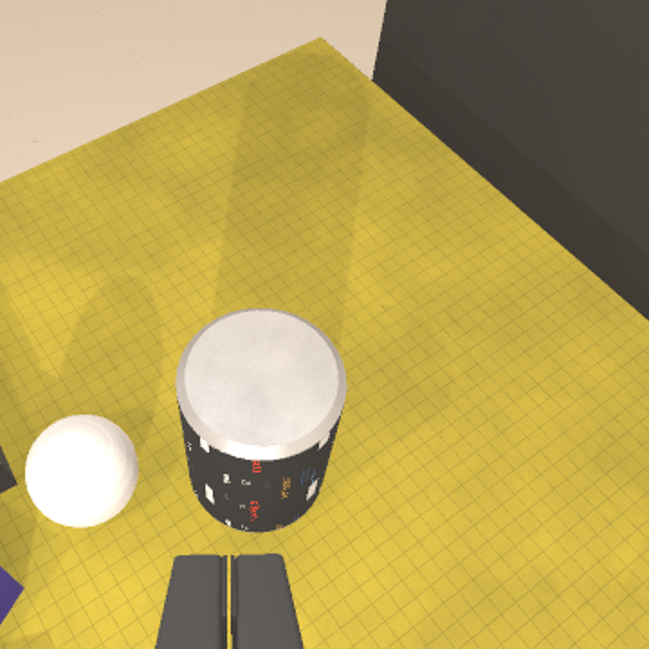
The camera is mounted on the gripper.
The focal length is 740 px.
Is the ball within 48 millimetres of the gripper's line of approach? no
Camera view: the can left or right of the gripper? right
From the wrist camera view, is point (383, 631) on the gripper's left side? no
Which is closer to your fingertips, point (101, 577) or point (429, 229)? point (101, 577)
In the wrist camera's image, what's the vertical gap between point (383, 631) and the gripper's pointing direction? 174 millimetres down
